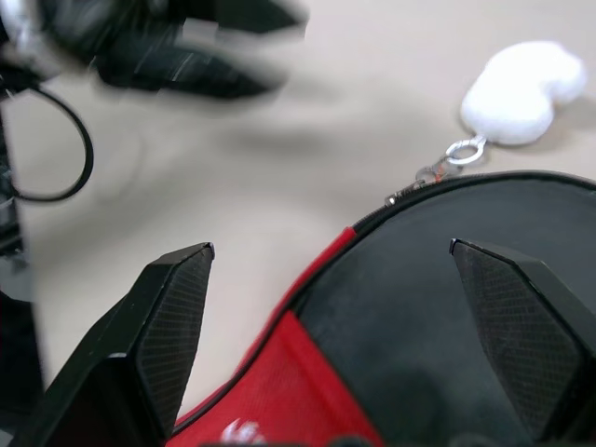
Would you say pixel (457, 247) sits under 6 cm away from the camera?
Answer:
No.
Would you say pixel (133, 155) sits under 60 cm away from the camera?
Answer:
Yes.
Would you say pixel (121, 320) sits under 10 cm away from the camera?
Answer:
Yes.
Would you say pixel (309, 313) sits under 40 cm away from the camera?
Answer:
Yes.
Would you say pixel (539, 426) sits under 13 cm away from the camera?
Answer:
Yes.
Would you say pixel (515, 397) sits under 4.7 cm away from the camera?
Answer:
No.
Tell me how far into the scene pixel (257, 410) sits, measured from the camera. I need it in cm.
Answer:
About 15.7 cm.
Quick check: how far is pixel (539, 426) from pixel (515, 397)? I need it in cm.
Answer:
About 0.7 cm.
